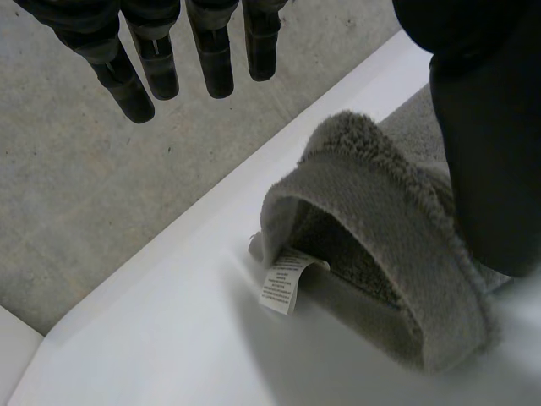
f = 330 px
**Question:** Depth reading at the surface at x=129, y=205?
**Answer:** 56.2 centimeters

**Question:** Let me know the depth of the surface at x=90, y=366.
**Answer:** 33.3 centimeters

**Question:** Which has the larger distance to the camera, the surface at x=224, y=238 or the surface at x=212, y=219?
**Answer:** the surface at x=212, y=219

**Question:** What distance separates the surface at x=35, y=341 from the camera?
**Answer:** 51.0 centimeters

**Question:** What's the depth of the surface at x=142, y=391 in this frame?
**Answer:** 24.7 centimeters

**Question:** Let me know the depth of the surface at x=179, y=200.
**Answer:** 58.9 centimeters

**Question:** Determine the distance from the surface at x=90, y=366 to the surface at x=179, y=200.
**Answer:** 31.0 centimeters

